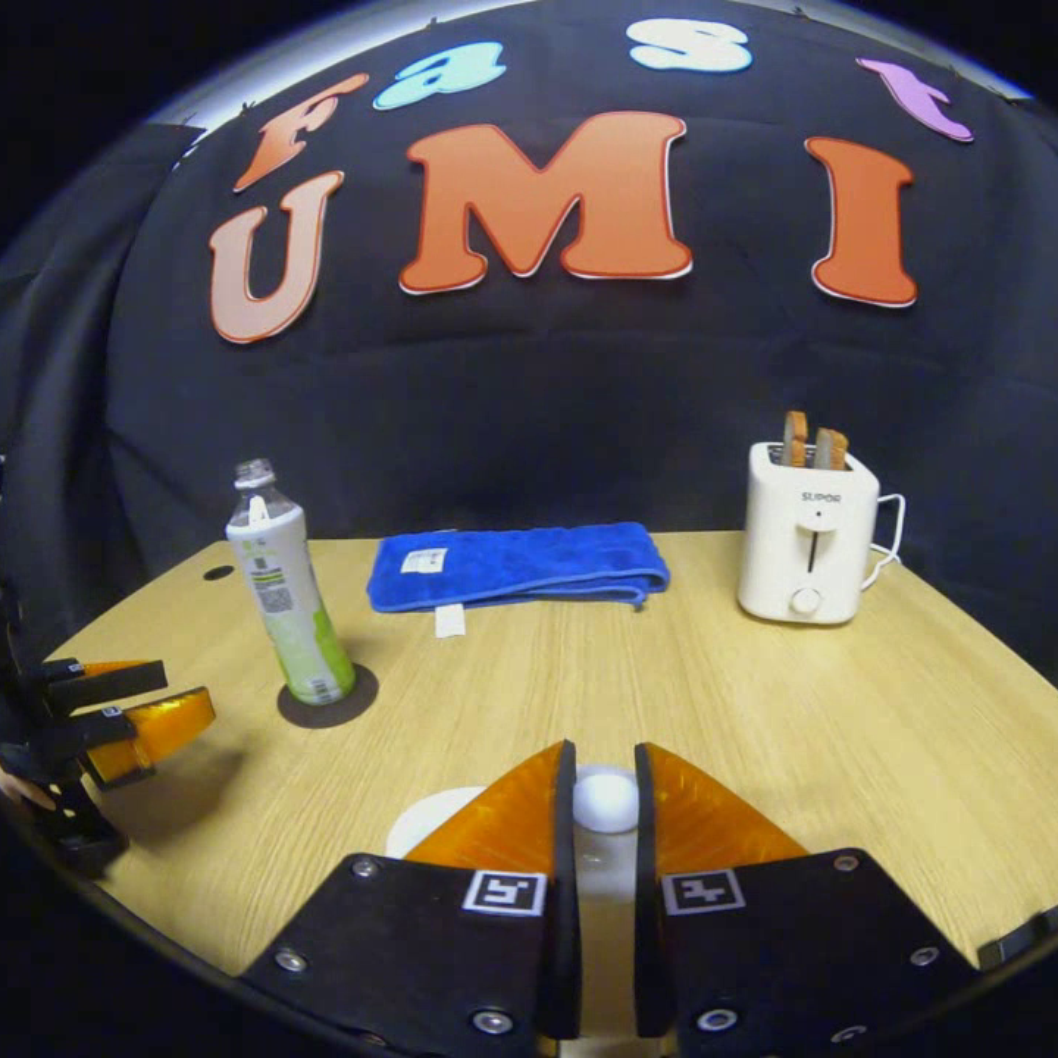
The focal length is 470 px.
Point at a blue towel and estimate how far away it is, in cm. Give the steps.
Position in the image: (513, 566)
Endpoints: (371, 571), (664, 564)
Span in the image = sqrt((664 - 371)**2 + (571 - 564)**2) = 293 px
Real span ~ 36.4 cm
Distance from the camera = focal length * real span / span in the image = 470 * 36.4 / 293 = 58.4 cm
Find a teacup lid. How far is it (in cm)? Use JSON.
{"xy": [603, 803], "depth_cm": 11.5}
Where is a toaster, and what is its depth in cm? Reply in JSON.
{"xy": [808, 535], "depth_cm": 42.6}
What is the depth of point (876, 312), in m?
0.51
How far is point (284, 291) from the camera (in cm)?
50.1
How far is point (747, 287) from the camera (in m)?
0.52
